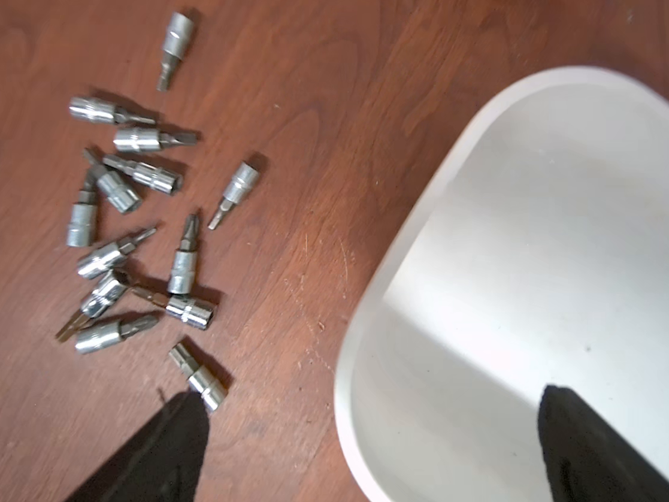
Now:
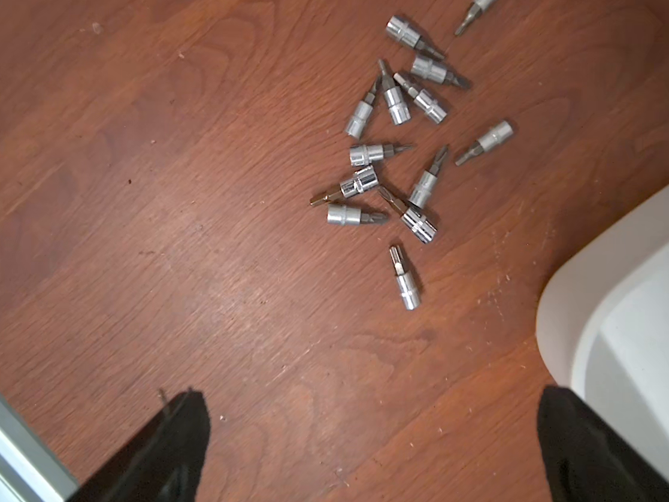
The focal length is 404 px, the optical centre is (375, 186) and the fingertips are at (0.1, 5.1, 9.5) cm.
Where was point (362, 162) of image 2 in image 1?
[96, 272]
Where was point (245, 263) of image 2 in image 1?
[11, 436]
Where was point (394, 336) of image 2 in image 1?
[218, 444]
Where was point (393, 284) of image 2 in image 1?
[191, 388]
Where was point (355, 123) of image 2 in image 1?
[74, 231]
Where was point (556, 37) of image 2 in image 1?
[275, 51]
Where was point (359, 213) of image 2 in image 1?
[115, 328]
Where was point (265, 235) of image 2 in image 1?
[24, 395]
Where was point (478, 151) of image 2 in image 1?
[228, 206]
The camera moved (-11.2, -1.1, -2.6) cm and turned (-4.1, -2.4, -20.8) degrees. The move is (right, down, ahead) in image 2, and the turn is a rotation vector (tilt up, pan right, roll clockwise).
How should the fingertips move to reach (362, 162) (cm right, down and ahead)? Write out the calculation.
Same point in image 1: (96, 272)
Lens distortion: small
Without the rotation = (96, 272) rotated by (4.1, 2.4, 20.8) degrees = (114, 143)
Parallax in x = 114 − 362 = -248 px
Pixels from centre = 114 − 375 = -261 px
Depth = (focal length × move right − pixels from centre × move ahead) ÷ parallax = (404 × (-11.2) − (-261) × (-2.6)) ÷ (-248) = (-4524.8 − 678.6) ÷ (-248) = -5203.4 ÷ (-248) = 21.0 cm
Right of the camera = (x − centre x) × depth ÷ focal length = (362 − 375) × 21.0 ÷ 404 = -0.7 cm
Down from the camera = (y − centre y) × depth ÷ focal length = (162 − 186) × 21.0 ÷ 404 = -1.2 cm
From the fingertips = (right, down, depth) − fingertips = (-0.7, -1.2, 21.0) − (0.1, 5.1, 9.5) = (-0.8, -6.3, 11.5) cm
If I closed now, would that point be between the fingertips? no
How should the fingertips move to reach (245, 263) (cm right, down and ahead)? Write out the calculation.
Same point in image 1: (11, 436)
Lens distortion: small
Without the rotation = (11, 436) rotated by (4.1, 2.4, 20.8) degrees = (-5, 259)
Parallax in x = -5 − 245 = -250 px
Pixels from centre = -5 − 375 = -380 px
Depth = (focal length × move right − pixels from centre × move ahead) ÷ parallax = (404 × (-11.2) − (-380) × (-2.6)) ÷ (-250) = (-4524.8 − 988) ÷ (-250) = -5512.8 ÷ (-250) = 22.1 cm
Right of the camera ≈ -7.1 cm
Down from the camera ≈ 3.9 cm
From the fingertips = (right, down, depth) − fingertips = (-7.1, 3.9, 22.1) − (0.1, 5.1, 9.5) = (-7.2, -1.2, 12.6) cm
If I closed now, would that point be between the fingertips? no
